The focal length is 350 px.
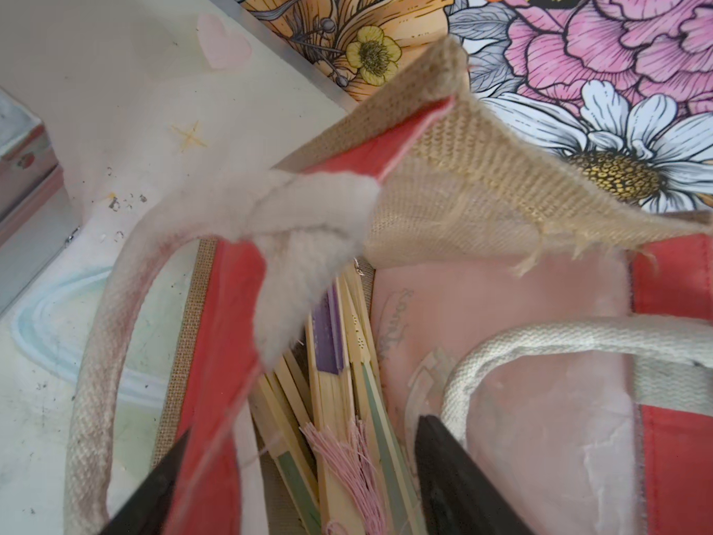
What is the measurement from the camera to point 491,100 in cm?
36.2

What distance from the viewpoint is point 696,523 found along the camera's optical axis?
0.568 feet

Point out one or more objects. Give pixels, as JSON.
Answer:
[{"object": "red side wall", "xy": [209, 425]}]

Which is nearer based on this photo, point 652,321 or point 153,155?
point 652,321

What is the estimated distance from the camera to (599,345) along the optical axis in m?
0.177

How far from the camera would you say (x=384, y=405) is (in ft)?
0.875

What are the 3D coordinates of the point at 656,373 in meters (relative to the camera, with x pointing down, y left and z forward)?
(0.044, -0.135, 0.180)

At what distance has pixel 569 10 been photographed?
273 millimetres

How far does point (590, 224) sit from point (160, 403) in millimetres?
276

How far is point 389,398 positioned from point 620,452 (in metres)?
0.148

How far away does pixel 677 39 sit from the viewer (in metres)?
0.278

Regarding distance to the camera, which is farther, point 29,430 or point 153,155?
point 153,155

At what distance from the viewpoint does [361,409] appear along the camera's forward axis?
0.251 m

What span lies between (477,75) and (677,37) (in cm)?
13.7

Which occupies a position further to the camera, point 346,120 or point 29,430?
point 29,430

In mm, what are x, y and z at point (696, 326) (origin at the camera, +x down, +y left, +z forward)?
(22, -141, 165)

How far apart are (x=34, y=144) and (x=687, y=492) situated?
287mm

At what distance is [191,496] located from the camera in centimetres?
6.1
